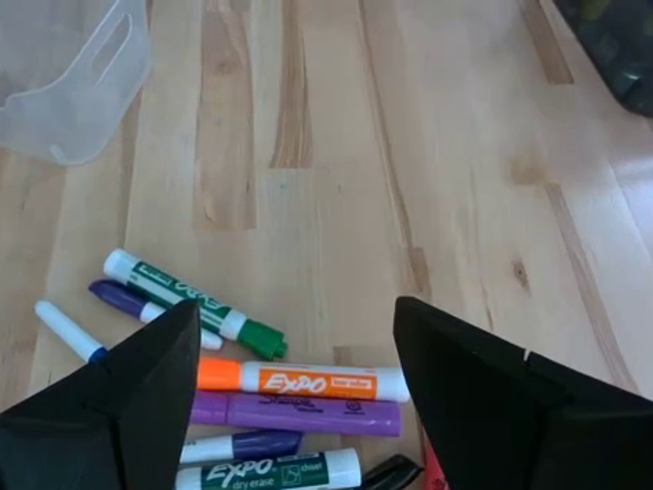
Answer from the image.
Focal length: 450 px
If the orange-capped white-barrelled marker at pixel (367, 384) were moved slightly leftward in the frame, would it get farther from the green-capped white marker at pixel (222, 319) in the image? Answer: No.
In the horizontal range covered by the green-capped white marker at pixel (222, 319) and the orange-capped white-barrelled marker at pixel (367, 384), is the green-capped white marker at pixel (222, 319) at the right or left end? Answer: Left.
